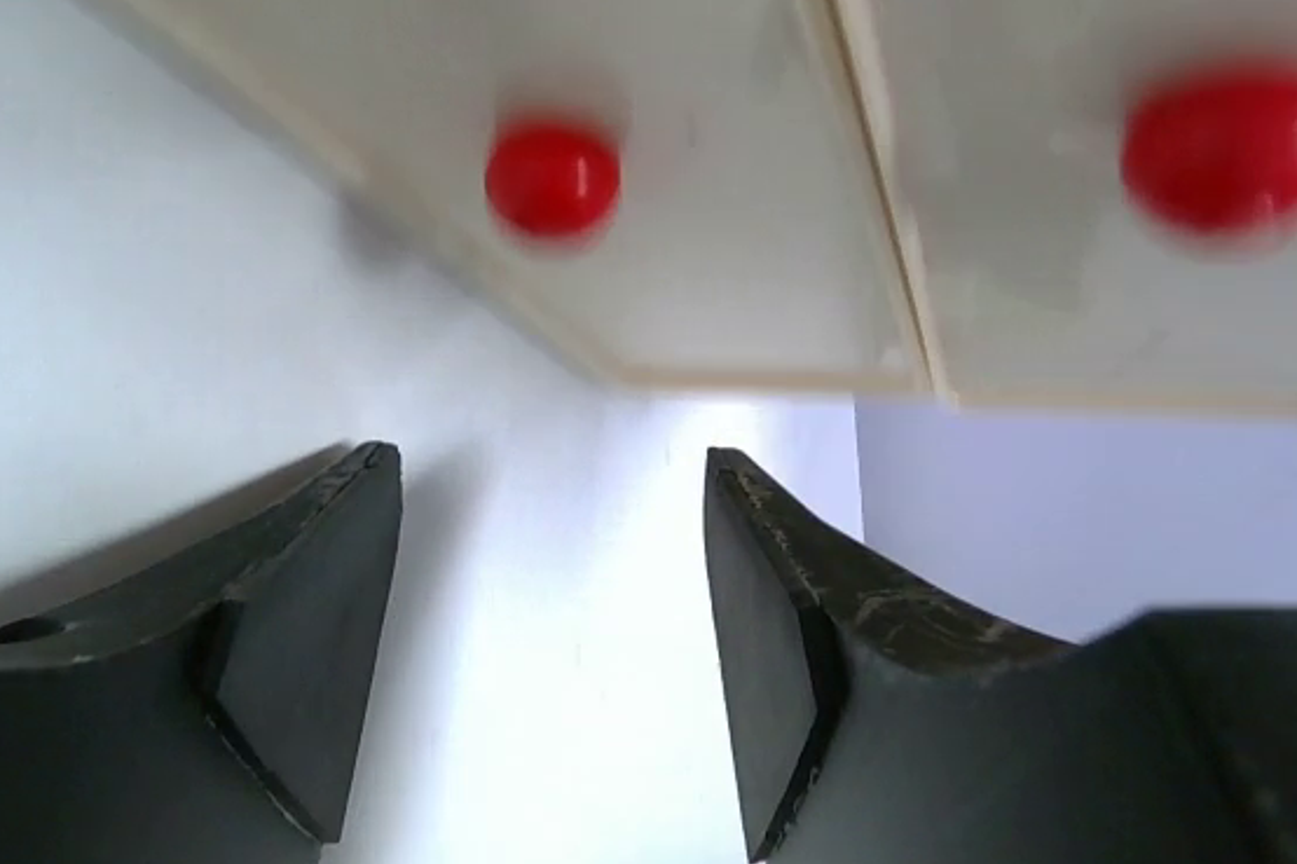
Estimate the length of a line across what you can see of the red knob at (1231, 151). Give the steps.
True span ≈ 1.6 cm
Opposite edges: (1231, 69), (1231, 237)
Span in the image = 237 - 69 = 168 px
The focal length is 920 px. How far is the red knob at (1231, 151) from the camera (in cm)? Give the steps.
Depth = focal length * true span / span in the image = 920 * 1.6 / 168 = 8.8 cm
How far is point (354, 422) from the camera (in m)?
0.147
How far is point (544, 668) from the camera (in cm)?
20.7
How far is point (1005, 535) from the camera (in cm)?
66.4
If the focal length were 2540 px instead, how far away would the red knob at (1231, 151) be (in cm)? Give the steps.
Depth = focal length * true span / span in the image = 2540 * 1.6 / 168 = 24.2 cm
